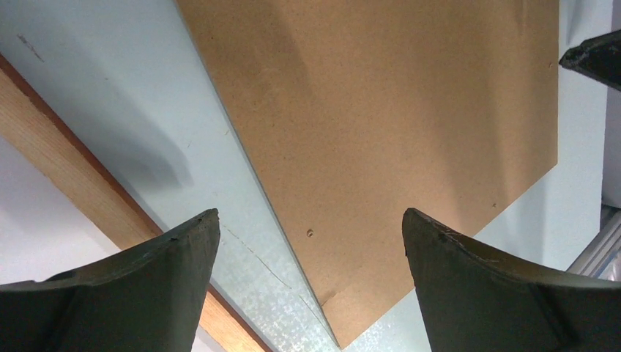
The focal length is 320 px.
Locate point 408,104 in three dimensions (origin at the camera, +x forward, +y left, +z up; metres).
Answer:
(0.216, -0.066, 0.049)

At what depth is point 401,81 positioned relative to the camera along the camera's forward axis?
20.8cm

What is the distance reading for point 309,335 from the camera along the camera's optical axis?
0.733ft

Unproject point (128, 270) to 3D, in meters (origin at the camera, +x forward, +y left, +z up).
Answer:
(0.079, 0.047, -0.024)

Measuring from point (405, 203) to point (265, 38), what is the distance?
0.153 metres

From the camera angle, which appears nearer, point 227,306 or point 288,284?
point 227,306

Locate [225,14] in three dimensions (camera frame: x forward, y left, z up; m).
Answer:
(0.145, 0.041, 0.075)

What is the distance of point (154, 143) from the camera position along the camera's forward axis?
0.144 m

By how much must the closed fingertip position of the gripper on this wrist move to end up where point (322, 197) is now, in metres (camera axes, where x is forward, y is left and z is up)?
(0.049, -0.008, 0.006)

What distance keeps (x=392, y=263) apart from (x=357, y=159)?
9.6cm

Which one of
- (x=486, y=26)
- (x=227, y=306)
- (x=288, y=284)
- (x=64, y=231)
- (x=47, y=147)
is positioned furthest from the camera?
(x=486, y=26)

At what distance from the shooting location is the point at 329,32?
17.3cm

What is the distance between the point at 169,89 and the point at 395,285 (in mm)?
217

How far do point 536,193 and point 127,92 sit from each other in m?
0.391

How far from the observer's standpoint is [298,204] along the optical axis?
19.0cm

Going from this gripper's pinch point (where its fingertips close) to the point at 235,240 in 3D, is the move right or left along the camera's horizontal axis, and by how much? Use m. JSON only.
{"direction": "left", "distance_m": 0.042}

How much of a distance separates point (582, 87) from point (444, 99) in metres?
0.227

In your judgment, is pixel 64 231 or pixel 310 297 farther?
pixel 310 297

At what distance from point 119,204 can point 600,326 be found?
149mm

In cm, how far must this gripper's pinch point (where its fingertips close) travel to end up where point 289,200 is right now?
3.9

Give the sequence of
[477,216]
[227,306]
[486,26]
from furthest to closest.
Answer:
[477,216] > [486,26] > [227,306]

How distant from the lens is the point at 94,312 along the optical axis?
65mm

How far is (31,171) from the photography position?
0.124 metres

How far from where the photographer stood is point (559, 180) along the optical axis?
1.198 ft

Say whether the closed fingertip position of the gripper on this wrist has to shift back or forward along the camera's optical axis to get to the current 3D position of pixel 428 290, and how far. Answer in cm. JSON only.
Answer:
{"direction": "back", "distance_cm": 3.4}

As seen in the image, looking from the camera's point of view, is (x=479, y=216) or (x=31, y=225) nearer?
(x=31, y=225)

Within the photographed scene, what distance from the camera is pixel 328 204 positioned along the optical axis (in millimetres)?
201
